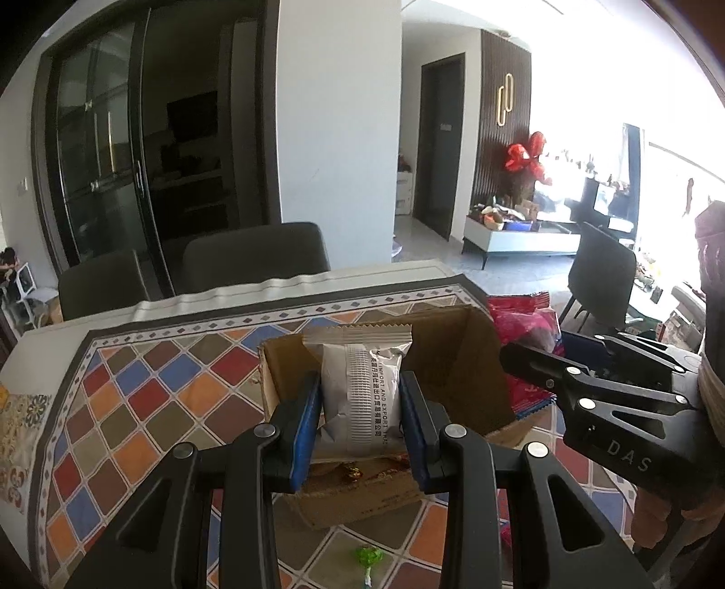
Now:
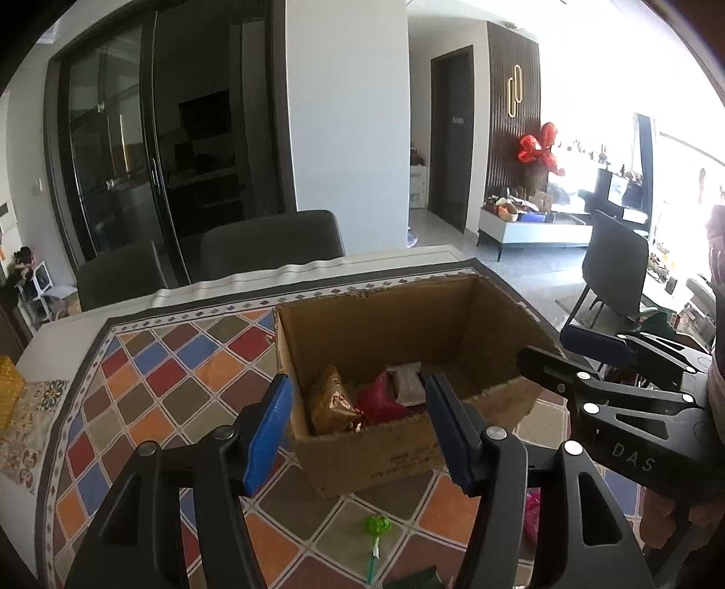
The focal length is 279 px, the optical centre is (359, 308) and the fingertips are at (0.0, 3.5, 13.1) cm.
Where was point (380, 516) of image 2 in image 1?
[371, 547]
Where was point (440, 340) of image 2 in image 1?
[429, 368]
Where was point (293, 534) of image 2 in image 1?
[285, 564]
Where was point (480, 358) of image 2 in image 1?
[471, 389]
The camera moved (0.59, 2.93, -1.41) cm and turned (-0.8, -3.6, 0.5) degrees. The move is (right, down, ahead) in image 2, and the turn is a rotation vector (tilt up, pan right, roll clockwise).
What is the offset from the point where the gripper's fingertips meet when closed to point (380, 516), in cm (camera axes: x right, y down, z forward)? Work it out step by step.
In image 1: (371, 547)
Lens distortion: too large to triangulate
Estimated depth: about 20.7 cm
Right of the camera: about 2.0 cm
Down from the camera: about 19.4 cm
From the fingertips = (right, down, depth) - fingertips = (2.0, 19.4, 20.7) - (0.0, 3.5, 13.1) = (2.0, 15.9, 7.6) cm
Is that point where the fingertips would close? no
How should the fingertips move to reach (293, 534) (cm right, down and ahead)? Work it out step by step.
In image 1: (285, 564)
Lens distortion: too large to triangulate
Estimated depth: about 20.5 cm
Right of the camera: about -6.6 cm
Down from the camera: about 22.6 cm
From the fingertips = (right, down, depth) - fingertips = (-6.6, 22.6, 20.5) - (0.0, 3.5, 13.1) = (-6.6, 19.1, 7.4) cm
Is that point where the fingertips would close? no
